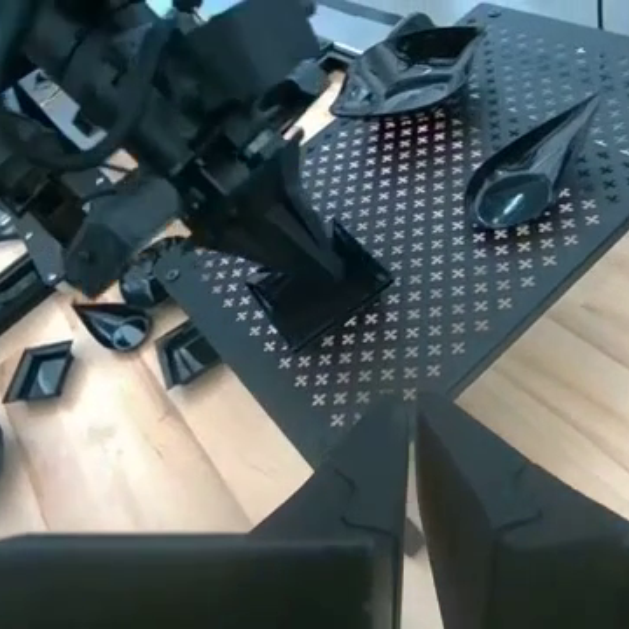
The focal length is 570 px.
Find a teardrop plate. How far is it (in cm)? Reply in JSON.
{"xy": [528, 166], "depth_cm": 30.6}
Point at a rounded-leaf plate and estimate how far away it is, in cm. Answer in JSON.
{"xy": [413, 63], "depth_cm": 37.1}
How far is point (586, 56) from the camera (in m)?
0.358
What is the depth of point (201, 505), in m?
0.421
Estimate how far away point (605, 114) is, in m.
0.324
